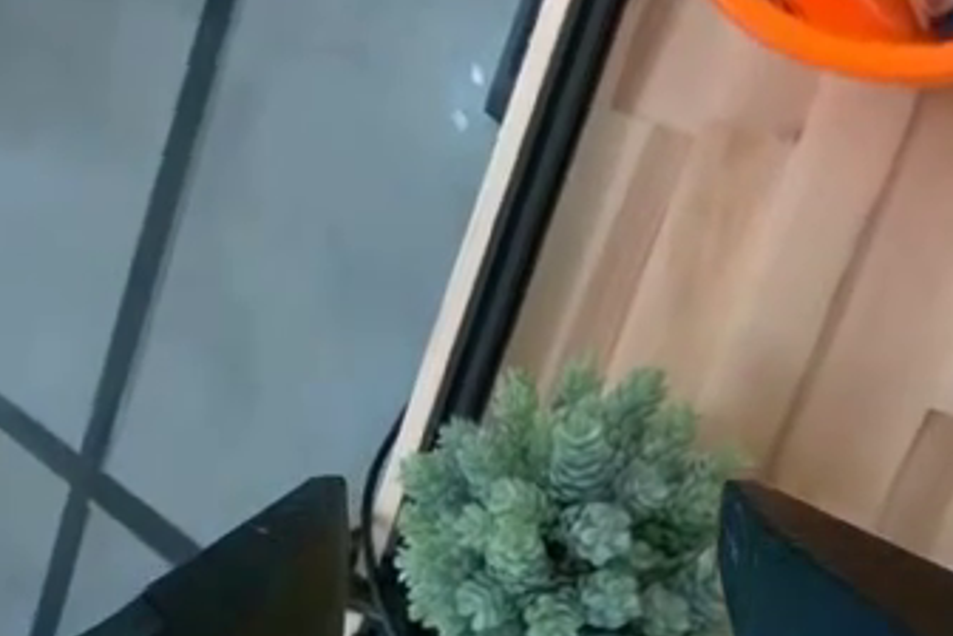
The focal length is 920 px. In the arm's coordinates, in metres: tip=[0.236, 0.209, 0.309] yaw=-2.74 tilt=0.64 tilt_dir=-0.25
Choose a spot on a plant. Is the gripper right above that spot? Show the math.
Plant: at (554, 560)
Going straight down, the gripper lands at: (870, 421)
Gap right in the picture ≈ -0.088 m
Gap up in the picture ≈ -0.046 m
Picture right, in the arm's axes = (cos(yaw), sin(yaw)) = (cos(-2.74), sin(-2.74)) = (-0.920, -0.391)
Picture up, in the arm's axes = (-sin(yaw), cos(yaw)) = (0.391, -0.920)
Move = gap right × picture right + gap up × picture up = -0.088 × (-0.920, -0.391) + (-0.046) × (0.391, -0.920) = (0.063, 0.077) m
New position = tip + move = (0.236, 0.209) + (0.063, 0.077) = (0.299, 0.286) m
Distance to move = √(0.063² + 0.077²) = 0.099 m
Lined up (within 0.02 m)? 0.099 ≥ 0.02, so no
